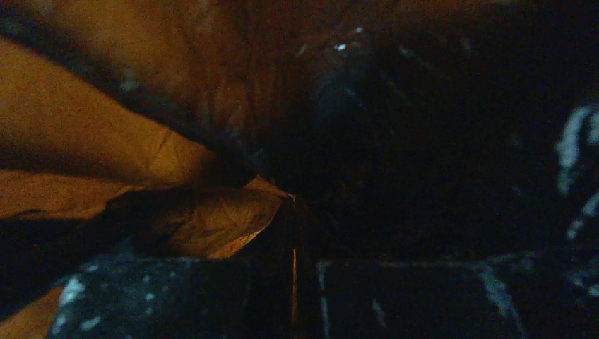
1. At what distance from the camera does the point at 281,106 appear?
Roughly 14.5 cm.
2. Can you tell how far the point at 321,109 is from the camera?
Close to 14.5 cm.
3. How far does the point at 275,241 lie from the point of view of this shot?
Maybe 9.0 cm.
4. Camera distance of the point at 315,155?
Somewhere near 14.6 cm.
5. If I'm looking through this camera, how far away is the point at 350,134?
Looks like 14.6 cm.
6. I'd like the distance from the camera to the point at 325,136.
Its depth is about 14.6 cm.
